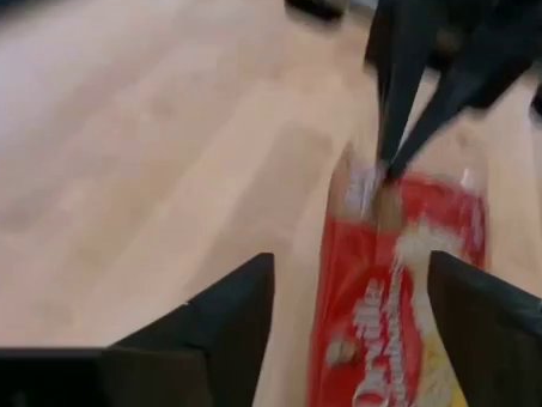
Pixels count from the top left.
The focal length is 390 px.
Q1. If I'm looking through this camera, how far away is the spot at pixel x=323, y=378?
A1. About 0.149 m.

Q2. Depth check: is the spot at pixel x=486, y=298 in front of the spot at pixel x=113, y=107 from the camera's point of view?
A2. Yes

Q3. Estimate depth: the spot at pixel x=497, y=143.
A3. The spot at pixel x=497, y=143 sits about 0.370 m away.

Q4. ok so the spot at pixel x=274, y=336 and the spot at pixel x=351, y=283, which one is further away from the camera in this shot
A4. The spot at pixel x=274, y=336 is further away.

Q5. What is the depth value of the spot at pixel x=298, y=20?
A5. Its depth is about 0.491 m.

